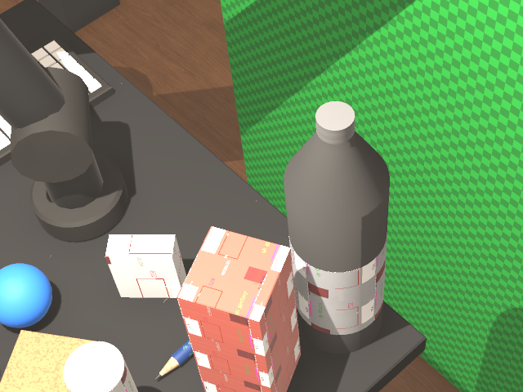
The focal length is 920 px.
**From this vantage point, how far off is the ball at (23, 295)? No need to be exact.**
93 centimeters

**Would you say the box at (145, 265) is behind the bottle at (337, 233), depth-wise, from the camera's view?**
Yep

**Please determine how far apart the surface at (358, 213) and the box at (145, 265) are. No need to be exact.**
28 centimeters

**How far do you reckon the ball at (23, 295) is from the bottle at (337, 233)? No need to be exact.**
36 centimeters

**Compare the depth of the surface at (23, 40) and the surface at (473, 329); which is closer to the camera?**
The surface at (23, 40)

**I'm trying to tell which is farther from the camera, the surface at (24, 64) or the surface at (358, 213).**
The surface at (24, 64)

**Say whether the surface at (172, 145) is located less than 50 centimeters from the camera that shot this.**
Nope

**Estimate how far from the lens the surface at (289, 6) is. No need to be exact.**
142 centimeters

